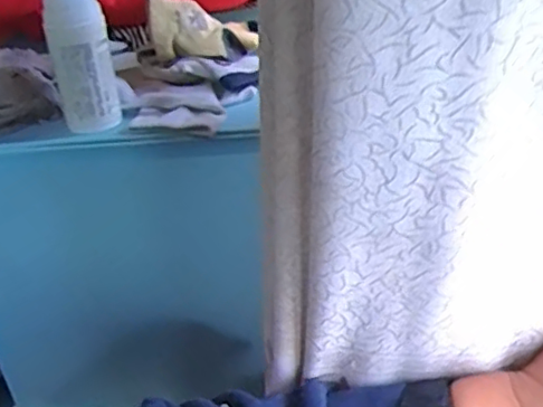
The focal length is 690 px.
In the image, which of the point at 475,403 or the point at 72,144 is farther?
the point at 72,144

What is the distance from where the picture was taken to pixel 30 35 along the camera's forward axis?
0.700 m

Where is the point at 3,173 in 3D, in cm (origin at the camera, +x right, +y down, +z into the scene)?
(-24.0, -2.7, 60.7)

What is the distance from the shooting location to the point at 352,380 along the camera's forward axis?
38.0cm

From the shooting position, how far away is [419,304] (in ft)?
1.078

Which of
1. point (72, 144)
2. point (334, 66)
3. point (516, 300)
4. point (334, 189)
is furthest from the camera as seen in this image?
point (72, 144)

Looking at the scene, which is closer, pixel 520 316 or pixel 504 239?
pixel 504 239

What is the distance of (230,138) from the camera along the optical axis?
548mm

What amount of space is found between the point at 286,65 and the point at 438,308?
13.8cm

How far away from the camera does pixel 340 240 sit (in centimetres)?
30.4

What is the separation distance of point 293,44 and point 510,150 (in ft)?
0.304

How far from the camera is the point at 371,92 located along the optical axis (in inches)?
9.85

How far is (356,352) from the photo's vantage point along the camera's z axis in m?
0.364

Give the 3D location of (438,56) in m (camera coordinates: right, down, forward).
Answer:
(0.057, -0.050, 0.240)

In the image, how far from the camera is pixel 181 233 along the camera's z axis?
73.1 centimetres

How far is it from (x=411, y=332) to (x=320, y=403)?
0.061 metres

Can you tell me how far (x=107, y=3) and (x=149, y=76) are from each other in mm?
96

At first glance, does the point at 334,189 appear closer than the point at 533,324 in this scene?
Yes

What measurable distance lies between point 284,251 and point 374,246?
2.08 inches

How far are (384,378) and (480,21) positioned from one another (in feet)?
0.687

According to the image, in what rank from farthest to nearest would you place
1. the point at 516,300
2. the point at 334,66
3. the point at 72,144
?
the point at 72,144 → the point at 516,300 → the point at 334,66

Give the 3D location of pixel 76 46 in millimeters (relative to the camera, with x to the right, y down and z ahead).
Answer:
(-153, -123, 535)

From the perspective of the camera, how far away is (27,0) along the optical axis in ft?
2.082
